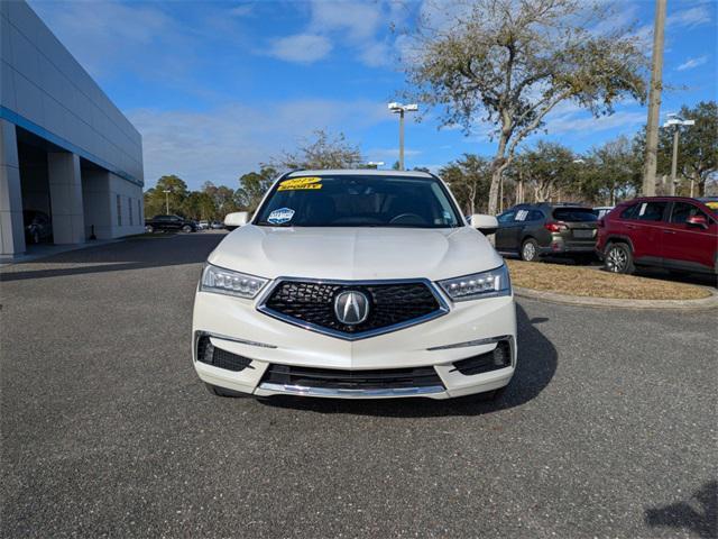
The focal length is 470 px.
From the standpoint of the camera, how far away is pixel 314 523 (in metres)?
2.02

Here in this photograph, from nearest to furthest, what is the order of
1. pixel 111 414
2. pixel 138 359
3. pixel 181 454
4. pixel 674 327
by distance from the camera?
pixel 181 454
pixel 111 414
pixel 138 359
pixel 674 327

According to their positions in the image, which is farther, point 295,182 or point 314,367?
point 295,182

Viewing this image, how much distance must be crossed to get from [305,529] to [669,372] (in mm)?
3452

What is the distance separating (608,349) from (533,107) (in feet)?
38.5

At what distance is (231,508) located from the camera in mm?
2117

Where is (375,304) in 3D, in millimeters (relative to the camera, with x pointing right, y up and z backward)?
(87, -190, -2508)

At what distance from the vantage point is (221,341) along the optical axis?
2633 mm

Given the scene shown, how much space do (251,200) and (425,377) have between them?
8038 cm

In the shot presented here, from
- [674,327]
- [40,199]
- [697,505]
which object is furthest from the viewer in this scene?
[40,199]

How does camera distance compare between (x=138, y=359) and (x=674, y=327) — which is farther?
(x=674, y=327)

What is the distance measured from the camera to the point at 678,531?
1.99 metres

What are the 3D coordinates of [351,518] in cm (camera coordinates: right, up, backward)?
(-3, -109, -205)

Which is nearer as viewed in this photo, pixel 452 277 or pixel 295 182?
pixel 452 277

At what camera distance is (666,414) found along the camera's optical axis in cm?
311

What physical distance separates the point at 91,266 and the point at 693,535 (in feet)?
41.2

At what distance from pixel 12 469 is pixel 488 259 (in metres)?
2.82

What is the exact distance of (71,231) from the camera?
20.2 meters

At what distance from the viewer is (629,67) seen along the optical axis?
1268 centimetres

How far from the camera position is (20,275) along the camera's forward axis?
9883mm

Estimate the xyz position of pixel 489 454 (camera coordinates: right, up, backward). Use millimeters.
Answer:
(721, -1019, -2580)

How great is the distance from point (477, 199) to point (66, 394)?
56166 mm

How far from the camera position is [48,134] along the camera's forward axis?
56.6ft
